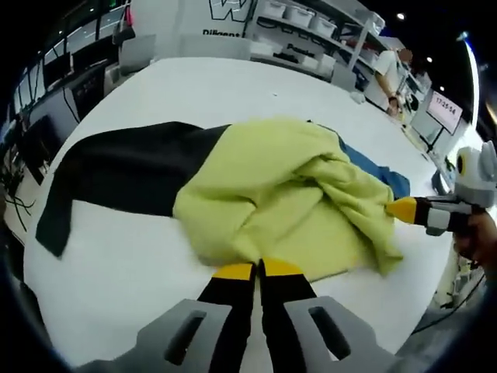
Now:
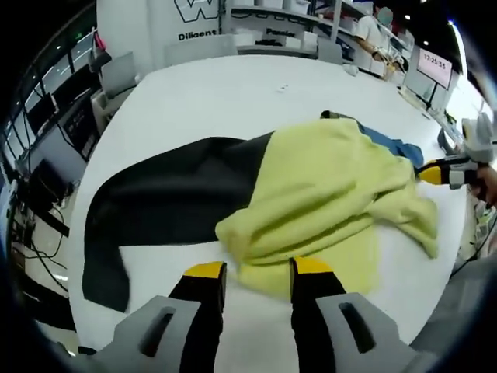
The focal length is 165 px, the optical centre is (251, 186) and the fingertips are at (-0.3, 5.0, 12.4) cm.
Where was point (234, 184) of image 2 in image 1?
[182, 164]
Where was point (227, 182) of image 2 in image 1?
[177, 161]
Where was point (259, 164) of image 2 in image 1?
[210, 150]
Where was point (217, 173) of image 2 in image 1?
[171, 153]
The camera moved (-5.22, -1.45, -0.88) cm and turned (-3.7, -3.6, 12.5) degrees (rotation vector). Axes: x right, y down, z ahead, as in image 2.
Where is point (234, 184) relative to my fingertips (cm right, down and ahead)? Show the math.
In image 1: (182, 164)
Lens distortion: too large to triangulate
Depth by eye ≈ 18.3 cm
Right of the camera = (x − centre x) × depth / focal length = (234 − 251) × 18.3 / 165 = -1.9 cm
Down from the camera = (y − centre y) × depth / focal length = (184 − 186) × 18.3 / 165 = -0.2 cm
From the fingertips = (right, down, depth) − fingertips = (-1.9, -0.2, 18.3) − (-0.3, 5.0, 12.4) = (-1.6, -5.2, 5.9) cm
Between the fingers? no
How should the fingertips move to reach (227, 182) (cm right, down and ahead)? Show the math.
In image 1: (177, 161)
Lens distortion: too large to triangulate
Depth by eye ≈ 18.5 cm
Right of the camera = (x − centre x) × depth / focal length = (227 − 251) × 18.5 / 165 = -2.7 cm
Down from the camera = (y − centre y) × depth / focal length = (182 − 186) × 18.5 / 165 = -0.4 cm
From the fingertips = (right, down, depth) − fingertips = (-2.7, -0.4, 18.5) − (-0.3, 5.0, 12.4) = (-2.4, -5.4, 6.1) cm
Between the fingers? no
